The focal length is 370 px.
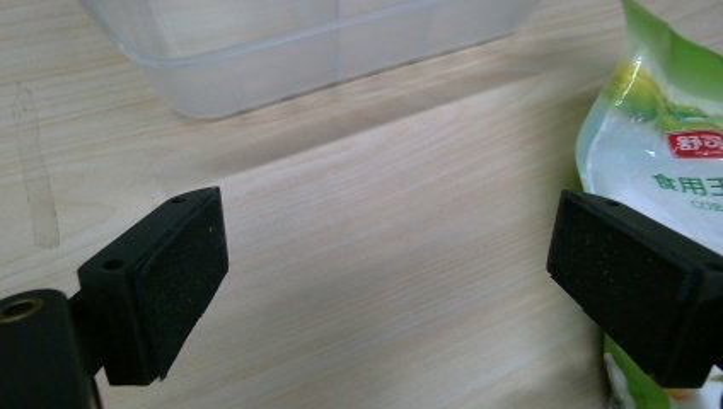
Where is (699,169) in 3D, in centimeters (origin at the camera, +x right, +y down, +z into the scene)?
(16.4, -1.7, 17.8)

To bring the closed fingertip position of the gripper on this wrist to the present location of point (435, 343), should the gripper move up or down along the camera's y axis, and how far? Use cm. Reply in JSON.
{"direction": "down", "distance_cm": 5.2}

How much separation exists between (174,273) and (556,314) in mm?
164

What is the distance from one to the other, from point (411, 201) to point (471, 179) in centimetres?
3.5

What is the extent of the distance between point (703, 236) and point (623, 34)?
154mm

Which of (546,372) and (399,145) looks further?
(399,145)

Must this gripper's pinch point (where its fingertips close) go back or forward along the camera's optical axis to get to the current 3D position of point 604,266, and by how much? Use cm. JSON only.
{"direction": "back", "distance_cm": 3.4}

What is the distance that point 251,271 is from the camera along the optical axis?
0.162 metres

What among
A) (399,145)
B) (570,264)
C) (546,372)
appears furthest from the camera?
(399,145)

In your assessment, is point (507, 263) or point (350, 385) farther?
point (507, 263)

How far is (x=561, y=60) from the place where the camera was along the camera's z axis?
0.229 metres

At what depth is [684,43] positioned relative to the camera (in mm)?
200

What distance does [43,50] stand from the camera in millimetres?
189

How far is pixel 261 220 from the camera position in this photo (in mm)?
170

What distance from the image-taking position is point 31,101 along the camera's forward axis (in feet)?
0.586

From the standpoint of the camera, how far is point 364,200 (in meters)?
0.180

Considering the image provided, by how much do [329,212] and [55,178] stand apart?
12.5 cm

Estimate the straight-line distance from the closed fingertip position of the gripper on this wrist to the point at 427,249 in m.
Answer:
0.066

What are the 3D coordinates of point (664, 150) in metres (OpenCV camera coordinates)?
(0.152, -0.027, 0.184)

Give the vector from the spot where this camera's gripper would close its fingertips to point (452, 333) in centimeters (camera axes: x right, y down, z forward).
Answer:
(3.0, 4.9, 4.8)

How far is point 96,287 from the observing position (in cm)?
6.0

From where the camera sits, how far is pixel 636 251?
7.1 centimetres

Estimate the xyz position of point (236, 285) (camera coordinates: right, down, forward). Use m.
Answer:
(-0.054, 0.035, 0.159)

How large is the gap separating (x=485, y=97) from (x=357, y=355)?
0.155 meters

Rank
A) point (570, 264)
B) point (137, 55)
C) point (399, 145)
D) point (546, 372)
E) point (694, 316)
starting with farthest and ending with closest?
point (399, 145) → point (546, 372) → point (137, 55) → point (570, 264) → point (694, 316)

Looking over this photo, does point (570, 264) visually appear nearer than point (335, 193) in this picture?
Yes

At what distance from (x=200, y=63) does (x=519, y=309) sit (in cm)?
17.0
